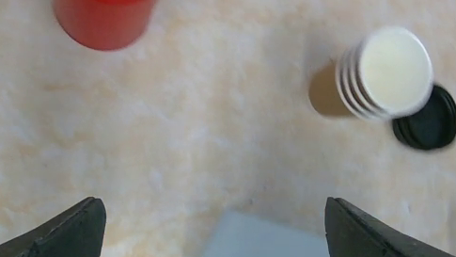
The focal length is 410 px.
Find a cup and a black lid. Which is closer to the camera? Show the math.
Cup: at (377, 89), depth ~ 40.3 cm
Black lid: at (424, 130), depth ~ 55.0 cm
Comparison: 40.3 < 55.0
Answer: cup
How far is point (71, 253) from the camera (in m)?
0.12
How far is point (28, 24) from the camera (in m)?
0.43
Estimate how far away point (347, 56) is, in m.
0.43
